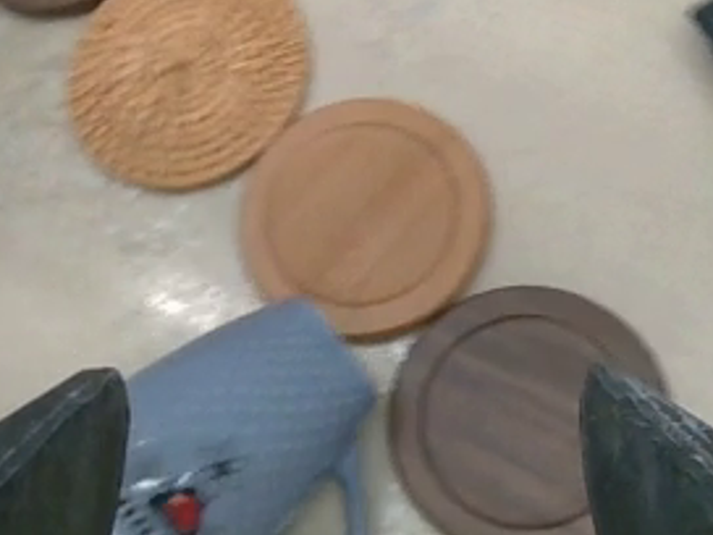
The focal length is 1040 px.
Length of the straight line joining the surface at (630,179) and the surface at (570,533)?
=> Roughly 4.8 inches.
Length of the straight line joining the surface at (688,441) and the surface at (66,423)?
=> Roughly 2.8 inches.
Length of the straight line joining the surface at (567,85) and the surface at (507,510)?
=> Roughly 6.0 inches.
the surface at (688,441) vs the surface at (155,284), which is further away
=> It's the surface at (155,284).
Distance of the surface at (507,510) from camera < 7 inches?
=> No
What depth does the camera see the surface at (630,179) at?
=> Its depth is about 14.1 inches.
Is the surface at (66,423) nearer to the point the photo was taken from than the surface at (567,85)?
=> Yes
